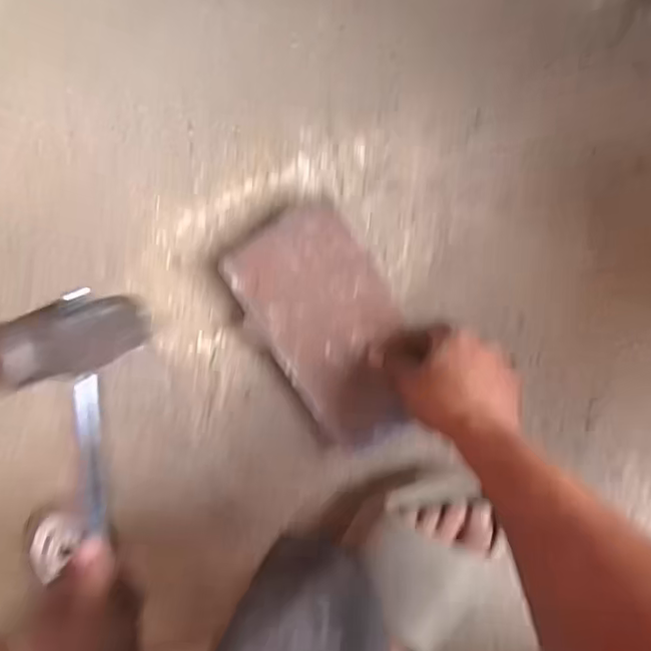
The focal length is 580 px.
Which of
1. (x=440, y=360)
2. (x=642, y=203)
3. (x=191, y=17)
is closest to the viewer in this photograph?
(x=440, y=360)

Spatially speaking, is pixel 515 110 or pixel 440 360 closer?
pixel 440 360

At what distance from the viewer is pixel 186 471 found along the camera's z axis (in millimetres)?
551

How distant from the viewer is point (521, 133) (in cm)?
50.8

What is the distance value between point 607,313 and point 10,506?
59.4 centimetres

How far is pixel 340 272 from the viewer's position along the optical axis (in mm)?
504

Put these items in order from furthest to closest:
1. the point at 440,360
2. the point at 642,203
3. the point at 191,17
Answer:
the point at 191,17 → the point at 642,203 → the point at 440,360

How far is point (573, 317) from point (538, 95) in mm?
195

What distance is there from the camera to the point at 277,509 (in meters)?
0.535

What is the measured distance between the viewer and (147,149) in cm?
55.8

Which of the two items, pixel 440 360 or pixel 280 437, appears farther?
pixel 280 437

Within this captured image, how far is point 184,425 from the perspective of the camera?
55.4cm

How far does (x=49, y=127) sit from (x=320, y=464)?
0.418 m

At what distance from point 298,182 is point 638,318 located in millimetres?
323

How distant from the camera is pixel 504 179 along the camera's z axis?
514 mm

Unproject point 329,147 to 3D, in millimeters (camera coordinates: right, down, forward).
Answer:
(3, -165, 538)

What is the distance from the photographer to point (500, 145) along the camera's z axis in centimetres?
51.2

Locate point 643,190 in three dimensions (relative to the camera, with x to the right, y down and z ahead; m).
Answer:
(0.273, -0.116, 0.499)

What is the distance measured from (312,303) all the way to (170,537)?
256mm

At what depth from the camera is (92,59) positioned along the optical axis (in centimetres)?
55.7

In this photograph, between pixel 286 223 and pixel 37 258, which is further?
pixel 37 258

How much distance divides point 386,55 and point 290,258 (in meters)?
0.203

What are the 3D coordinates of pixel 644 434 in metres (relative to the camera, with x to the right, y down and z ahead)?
(0.274, 0.093, 0.498)
